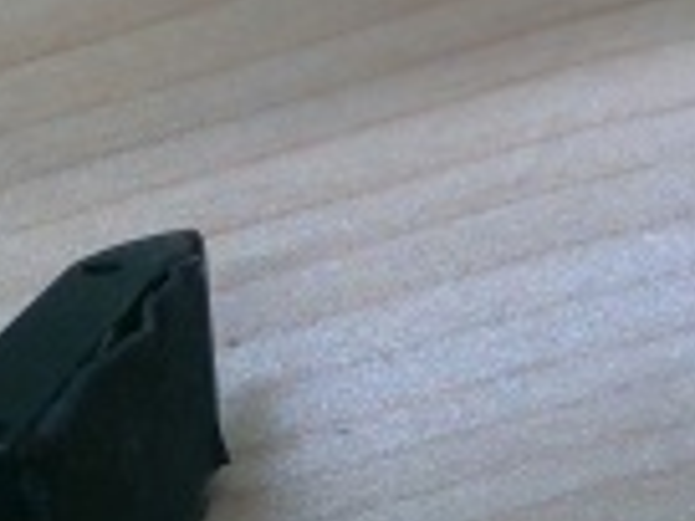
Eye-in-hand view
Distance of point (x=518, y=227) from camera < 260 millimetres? Yep.
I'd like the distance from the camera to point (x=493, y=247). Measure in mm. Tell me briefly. Somewhere near 116 millimetres.
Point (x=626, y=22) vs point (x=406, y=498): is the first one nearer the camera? Nope.
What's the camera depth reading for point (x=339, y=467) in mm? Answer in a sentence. Its depth is about 106 millimetres.
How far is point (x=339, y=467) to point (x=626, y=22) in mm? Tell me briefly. 62 millimetres or so.
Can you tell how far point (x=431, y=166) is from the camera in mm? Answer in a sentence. The camera is 121 millimetres from point (x=431, y=166).
